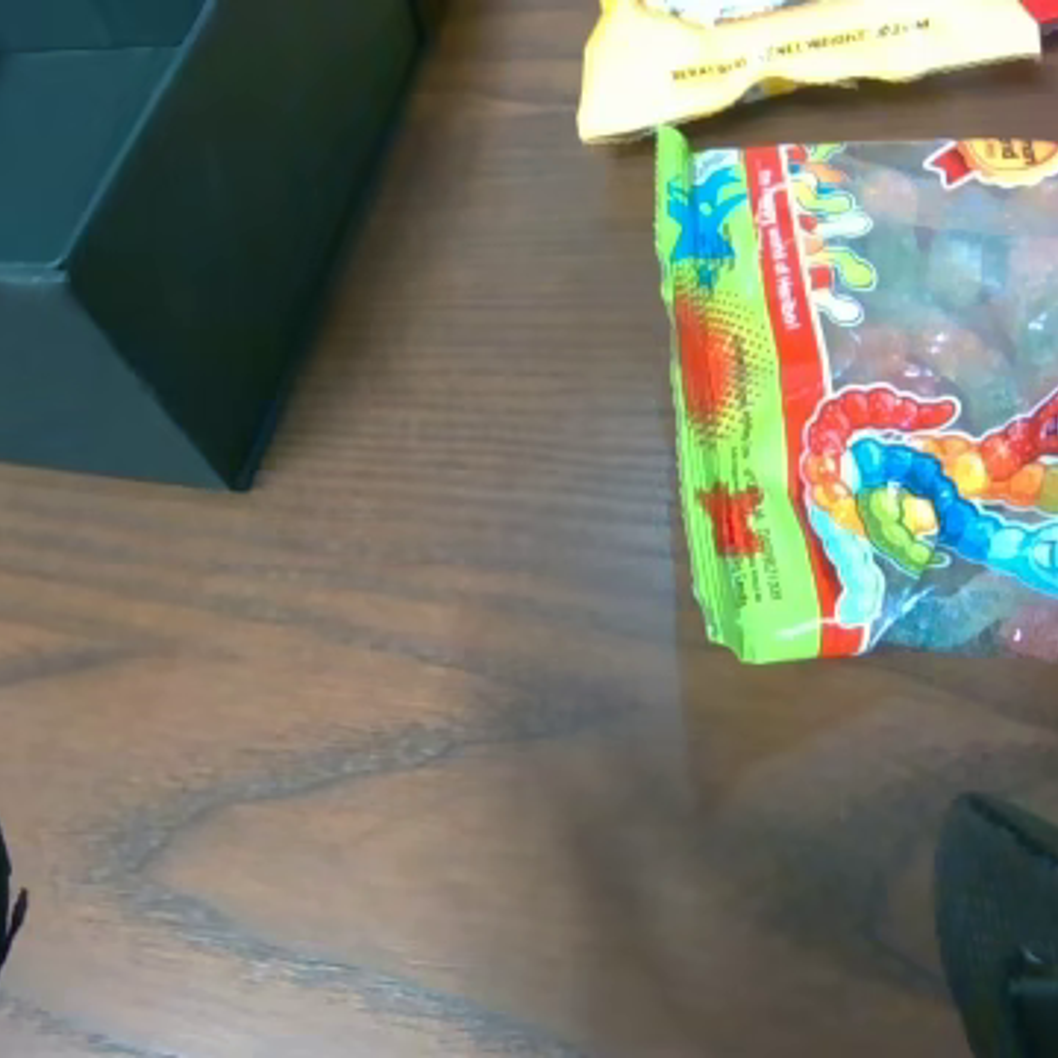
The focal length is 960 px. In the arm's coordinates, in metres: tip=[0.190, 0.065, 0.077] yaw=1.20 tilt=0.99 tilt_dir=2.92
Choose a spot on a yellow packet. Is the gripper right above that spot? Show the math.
Yellow packet: pixel (689, 57)
Going straight down, the gripper lands at: (569, 974)
Error right in the image ≈ 0.048 m
Error up in the image ≈ 0.226 m
Image right, in the arm's axes = (cos(yaw), sin(yaw)) = (cos(1.20), sin(1.20)) = (0.362, 0.932)
Image up, in the arm's axes = (-sin(yaw), cos(yaw)) = (-0.932, 0.362)
Move = error right * image right + error up * image up = 0.048 * (0.362, 0.932) + 0.226 * (-0.932, 0.362) = (-0.193, 0.127) m
Goal = tip + move = (0.190, 0.065) + (-0.193, 0.127) = (-0.003, 0.192) m
Length of the move = sqrt((-0.193)^2 + 0.127^2) = 0.231 m
Lined up (within 0.02 m)? 0.231 >= 0.02, so no
